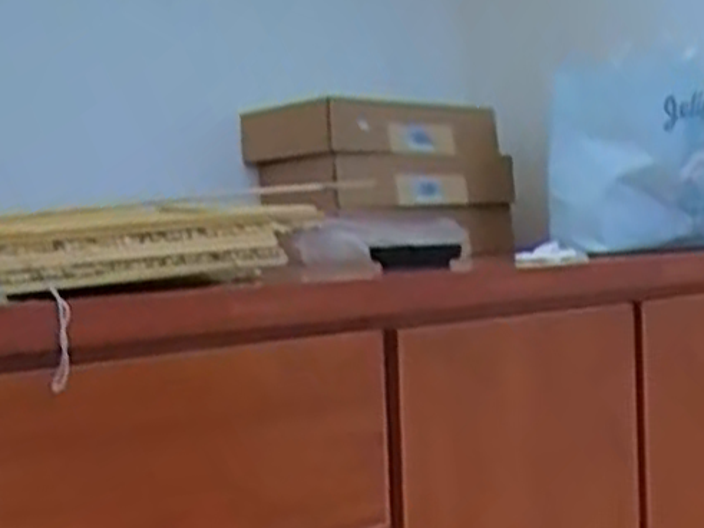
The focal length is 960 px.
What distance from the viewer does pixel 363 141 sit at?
148.0cm

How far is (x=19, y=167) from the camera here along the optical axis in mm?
681

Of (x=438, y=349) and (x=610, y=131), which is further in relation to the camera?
(x=610, y=131)

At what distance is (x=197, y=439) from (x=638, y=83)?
0.883m

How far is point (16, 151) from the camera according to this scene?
0.648 metres

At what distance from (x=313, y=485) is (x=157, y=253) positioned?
0.794 ft

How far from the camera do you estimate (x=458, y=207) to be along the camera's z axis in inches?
59.12

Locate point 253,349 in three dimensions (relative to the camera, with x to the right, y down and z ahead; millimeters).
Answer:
(-82, 70, 789)

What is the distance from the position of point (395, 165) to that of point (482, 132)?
0.184m

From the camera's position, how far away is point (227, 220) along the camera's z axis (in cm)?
82.4

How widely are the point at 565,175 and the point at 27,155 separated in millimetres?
873

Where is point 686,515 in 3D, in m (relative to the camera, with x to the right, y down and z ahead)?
(0.430, 0.324, 1.232)

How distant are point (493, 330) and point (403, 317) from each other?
10.7cm

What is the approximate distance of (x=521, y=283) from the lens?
101.9 cm

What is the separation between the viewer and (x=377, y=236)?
1227mm

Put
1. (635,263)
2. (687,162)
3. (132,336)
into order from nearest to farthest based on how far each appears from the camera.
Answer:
(132,336) < (635,263) < (687,162)

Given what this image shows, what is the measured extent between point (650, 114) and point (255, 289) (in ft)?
2.444

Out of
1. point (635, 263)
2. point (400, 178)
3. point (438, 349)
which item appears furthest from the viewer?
point (400, 178)

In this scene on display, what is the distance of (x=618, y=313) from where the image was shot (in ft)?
3.596

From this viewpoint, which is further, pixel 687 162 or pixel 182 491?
pixel 687 162

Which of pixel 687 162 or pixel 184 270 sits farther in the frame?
pixel 687 162

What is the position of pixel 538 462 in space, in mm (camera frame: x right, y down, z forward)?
(191, 203, 978)

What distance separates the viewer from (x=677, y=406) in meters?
1.212
